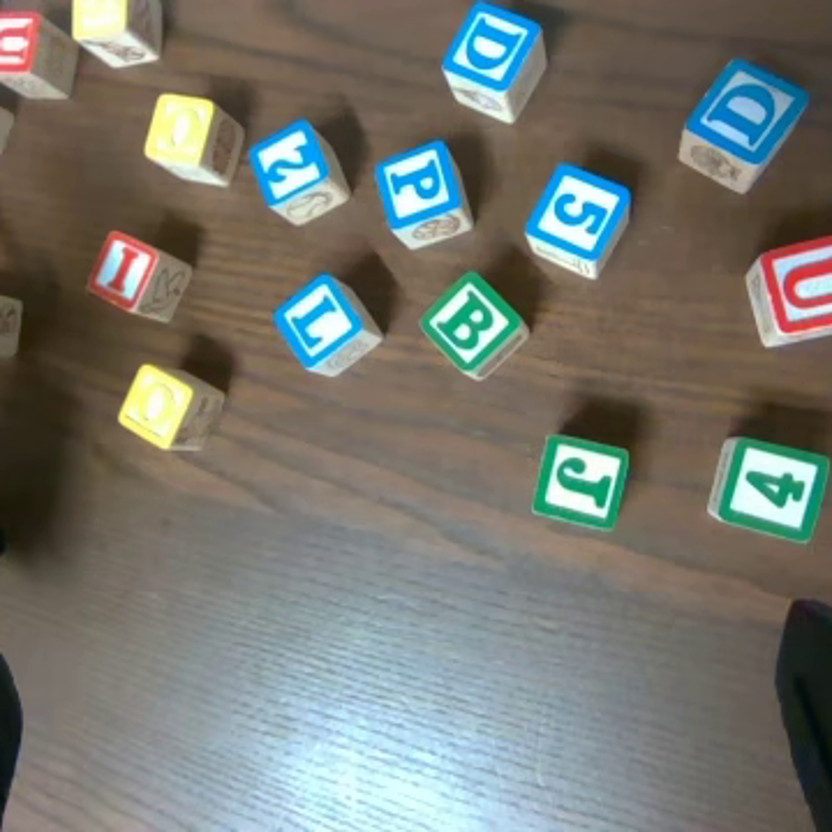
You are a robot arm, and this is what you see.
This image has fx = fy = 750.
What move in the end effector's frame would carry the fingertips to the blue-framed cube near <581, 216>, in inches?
3.0 in right, 0.9 in up, 8.4 in forward
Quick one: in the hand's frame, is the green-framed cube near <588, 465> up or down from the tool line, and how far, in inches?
2.4 in down
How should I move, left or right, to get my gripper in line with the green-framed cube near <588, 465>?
Right
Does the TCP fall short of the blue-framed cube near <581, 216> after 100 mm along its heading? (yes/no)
Yes
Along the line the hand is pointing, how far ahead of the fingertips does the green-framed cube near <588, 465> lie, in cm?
17.0 cm
